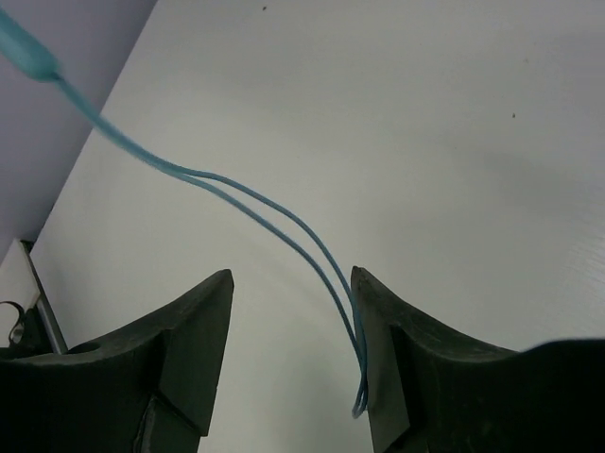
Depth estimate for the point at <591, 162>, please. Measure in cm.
17.9
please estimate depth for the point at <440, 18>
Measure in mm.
253
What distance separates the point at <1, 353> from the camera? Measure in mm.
426
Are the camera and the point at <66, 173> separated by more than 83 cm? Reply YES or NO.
NO
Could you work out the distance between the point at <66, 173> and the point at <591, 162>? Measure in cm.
72.9
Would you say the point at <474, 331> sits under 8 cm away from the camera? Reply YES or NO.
NO
